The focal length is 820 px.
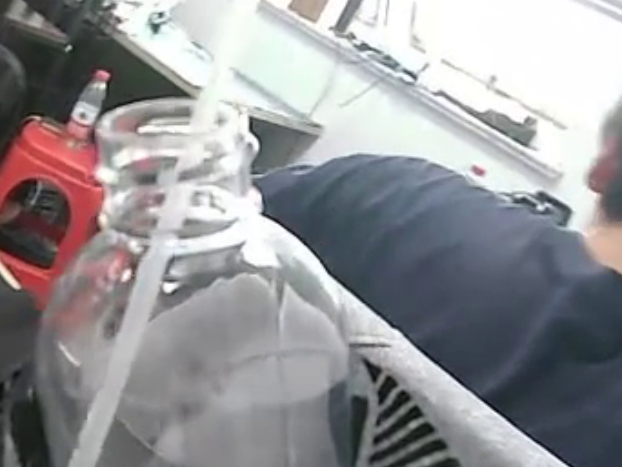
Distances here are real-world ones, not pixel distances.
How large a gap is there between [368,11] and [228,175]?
276.9 centimetres

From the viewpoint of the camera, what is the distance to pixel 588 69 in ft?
8.39

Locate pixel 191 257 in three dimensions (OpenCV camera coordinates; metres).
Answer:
(-0.016, 0.003, 0.112)

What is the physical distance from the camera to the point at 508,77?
263.8cm

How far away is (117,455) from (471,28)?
2.70 m

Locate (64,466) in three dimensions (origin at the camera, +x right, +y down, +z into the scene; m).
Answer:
(-0.036, 0.034, 0.117)

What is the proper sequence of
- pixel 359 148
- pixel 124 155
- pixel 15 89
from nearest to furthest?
pixel 124 155 → pixel 15 89 → pixel 359 148

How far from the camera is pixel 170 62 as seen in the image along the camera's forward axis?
154.0cm

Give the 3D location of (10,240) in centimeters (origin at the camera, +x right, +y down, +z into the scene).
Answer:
(-55.1, 1.3, 145.6)

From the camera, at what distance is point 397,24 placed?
2740mm

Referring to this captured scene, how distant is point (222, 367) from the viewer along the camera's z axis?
0.11 meters

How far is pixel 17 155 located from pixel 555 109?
1.75 metres

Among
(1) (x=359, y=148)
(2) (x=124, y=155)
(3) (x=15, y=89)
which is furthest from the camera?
(1) (x=359, y=148)

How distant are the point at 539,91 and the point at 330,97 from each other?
644 mm

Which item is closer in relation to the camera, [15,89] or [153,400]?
[153,400]

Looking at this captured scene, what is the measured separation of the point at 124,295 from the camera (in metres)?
0.11

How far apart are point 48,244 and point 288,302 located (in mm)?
1449

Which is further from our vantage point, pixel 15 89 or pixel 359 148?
pixel 359 148

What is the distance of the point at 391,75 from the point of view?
8.882 ft

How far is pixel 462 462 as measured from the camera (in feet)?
0.34

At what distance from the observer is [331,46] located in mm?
2774
